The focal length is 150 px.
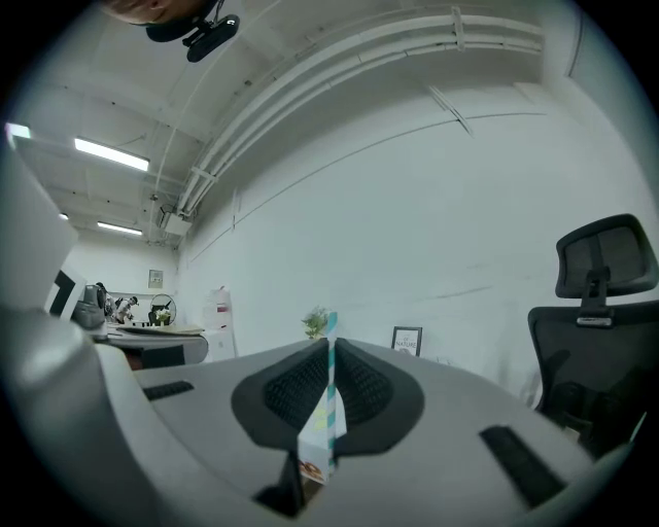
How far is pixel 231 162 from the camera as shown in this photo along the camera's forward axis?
5.060 ft

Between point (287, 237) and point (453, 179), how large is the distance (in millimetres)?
1277

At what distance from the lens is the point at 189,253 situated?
3220mm

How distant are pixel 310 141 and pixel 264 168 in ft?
2.473

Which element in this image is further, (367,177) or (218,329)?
(218,329)

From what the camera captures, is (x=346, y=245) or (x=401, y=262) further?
(x=346, y=245)

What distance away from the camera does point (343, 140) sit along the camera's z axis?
116.7 cm

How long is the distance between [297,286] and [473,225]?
121.2cm

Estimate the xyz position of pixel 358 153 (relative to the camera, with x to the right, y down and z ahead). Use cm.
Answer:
(21.7, -85.6, 106.6)

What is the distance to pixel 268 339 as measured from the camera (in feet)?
4.210

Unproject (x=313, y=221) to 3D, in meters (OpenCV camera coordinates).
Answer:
(-0.137, -0.321, 1.186)

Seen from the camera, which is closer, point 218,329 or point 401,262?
point 401,262

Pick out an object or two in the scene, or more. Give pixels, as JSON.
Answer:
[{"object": "teal-and-white striped straw", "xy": [330, 402]}]

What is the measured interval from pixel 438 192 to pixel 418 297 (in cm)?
61.6

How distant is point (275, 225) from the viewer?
1.422 metres

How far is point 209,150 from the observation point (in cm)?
137.2

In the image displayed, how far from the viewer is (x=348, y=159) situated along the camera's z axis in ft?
3.630

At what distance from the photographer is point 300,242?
122.5cm
